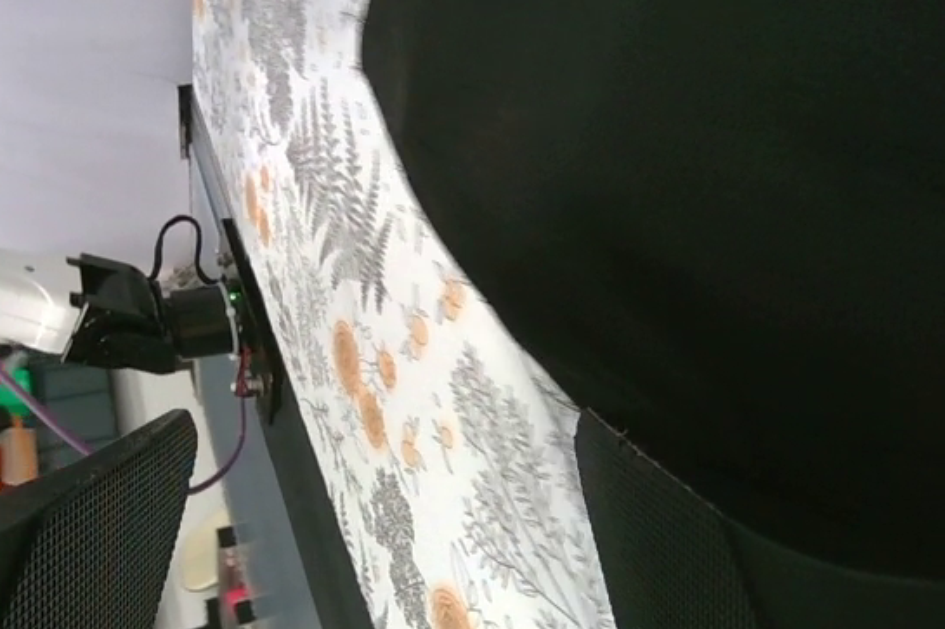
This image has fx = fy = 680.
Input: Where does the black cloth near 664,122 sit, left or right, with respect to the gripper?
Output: I'd say right.
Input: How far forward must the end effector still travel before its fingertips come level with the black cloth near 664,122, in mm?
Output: Still 36 millimeters.
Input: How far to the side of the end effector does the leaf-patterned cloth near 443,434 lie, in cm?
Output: That's 2.1 centimeters to the right.
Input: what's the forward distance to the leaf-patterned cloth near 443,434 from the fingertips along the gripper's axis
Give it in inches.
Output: Estimated 2.3 inches.
